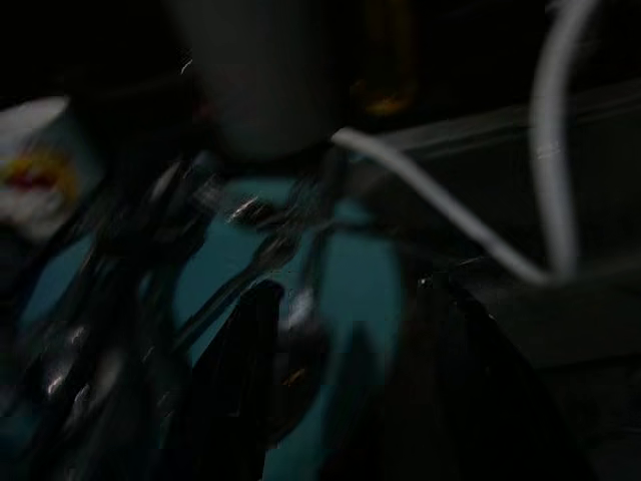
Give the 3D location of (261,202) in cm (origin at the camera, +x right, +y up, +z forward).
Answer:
(-3.7, 2.4, 26.7)

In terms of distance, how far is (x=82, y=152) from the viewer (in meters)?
0.31

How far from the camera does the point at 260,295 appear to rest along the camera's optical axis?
0.318 feet

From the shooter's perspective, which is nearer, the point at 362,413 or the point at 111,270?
the point at 362,413

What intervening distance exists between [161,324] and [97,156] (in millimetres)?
191

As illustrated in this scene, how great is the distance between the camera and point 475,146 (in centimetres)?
36.2

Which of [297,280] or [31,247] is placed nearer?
[297,280]

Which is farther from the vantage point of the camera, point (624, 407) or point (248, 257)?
point (624, 407)

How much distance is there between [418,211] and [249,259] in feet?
0.63

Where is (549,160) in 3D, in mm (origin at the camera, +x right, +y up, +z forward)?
(130, 44, 227)

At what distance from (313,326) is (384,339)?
35 millimetres

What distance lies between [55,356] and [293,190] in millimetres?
158

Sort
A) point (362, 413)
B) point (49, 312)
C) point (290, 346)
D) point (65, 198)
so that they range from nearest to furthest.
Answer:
point (362, 413) < point (290, 346) < point (49, 312) < point (65, 198)

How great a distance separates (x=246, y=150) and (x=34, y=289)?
186 millimetres

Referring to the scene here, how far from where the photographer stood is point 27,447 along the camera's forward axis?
166 mm

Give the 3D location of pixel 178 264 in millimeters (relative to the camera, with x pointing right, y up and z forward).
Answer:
(-82, -15, 240)

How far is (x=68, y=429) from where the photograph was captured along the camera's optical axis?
0.552 feet

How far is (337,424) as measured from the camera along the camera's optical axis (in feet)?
0.49

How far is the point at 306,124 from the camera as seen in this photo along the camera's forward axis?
0.34 meters

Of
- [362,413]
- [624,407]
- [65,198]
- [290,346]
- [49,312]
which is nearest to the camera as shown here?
[362,413]

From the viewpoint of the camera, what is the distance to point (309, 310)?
19.7 cm

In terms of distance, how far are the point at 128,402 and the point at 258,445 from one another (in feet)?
0.40

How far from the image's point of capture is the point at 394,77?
0.37 meters
